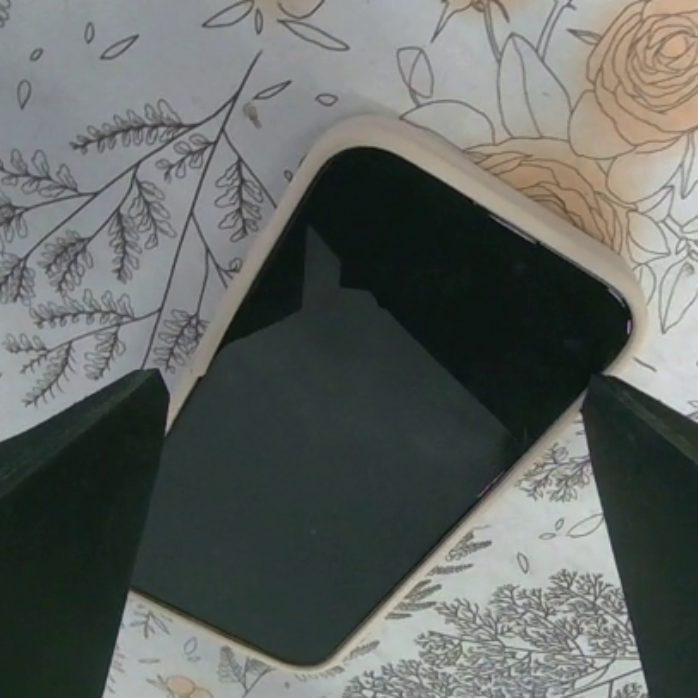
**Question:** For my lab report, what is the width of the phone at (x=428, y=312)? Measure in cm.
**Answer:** Looks like 7.3 centimetres.

